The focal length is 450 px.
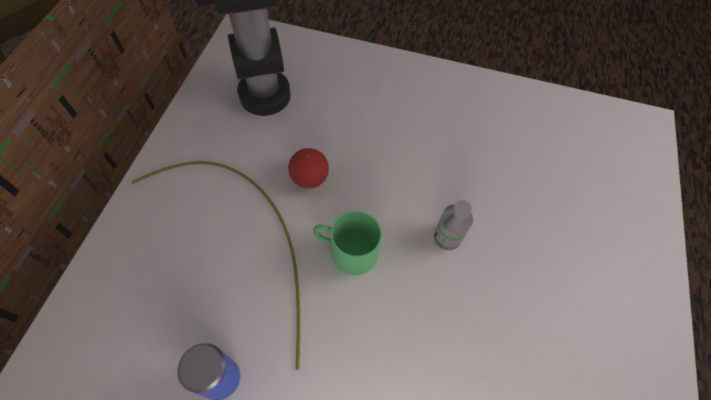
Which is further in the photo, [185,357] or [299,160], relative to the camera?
[299,160]

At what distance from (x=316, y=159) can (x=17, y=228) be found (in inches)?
25.17

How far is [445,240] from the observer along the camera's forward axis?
83.1cm

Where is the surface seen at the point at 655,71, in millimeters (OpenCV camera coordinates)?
(1427, -613, 2148)

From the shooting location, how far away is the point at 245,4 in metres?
0.71

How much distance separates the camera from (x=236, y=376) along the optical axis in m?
0.70

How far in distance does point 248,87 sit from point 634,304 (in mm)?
867

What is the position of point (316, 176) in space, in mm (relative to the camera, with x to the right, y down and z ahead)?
(-75, -45, 865)

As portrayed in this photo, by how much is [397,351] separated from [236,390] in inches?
10.67

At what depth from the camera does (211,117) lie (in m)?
0.99

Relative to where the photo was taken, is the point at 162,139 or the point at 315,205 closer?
the point at 315,205

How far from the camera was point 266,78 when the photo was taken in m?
0.94

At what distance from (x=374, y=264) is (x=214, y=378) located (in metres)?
0.34

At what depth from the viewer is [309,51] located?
1.10m

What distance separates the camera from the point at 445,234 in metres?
0.81

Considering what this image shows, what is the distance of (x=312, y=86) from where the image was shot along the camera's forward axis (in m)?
1.05

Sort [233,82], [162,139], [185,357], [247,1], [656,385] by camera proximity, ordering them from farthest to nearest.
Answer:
1. [233,82]
2. [162,139]
3. [656,385]
4. [247,1]
5. [185,357]
